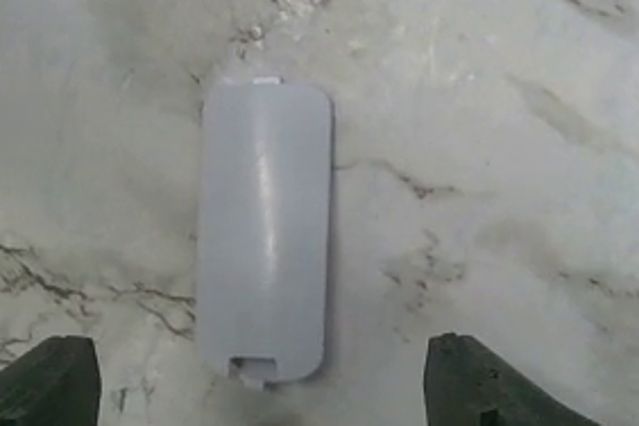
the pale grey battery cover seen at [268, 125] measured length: 0.06 metres
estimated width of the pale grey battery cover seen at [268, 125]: 0.03 metres
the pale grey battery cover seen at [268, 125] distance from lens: 0.19 metres
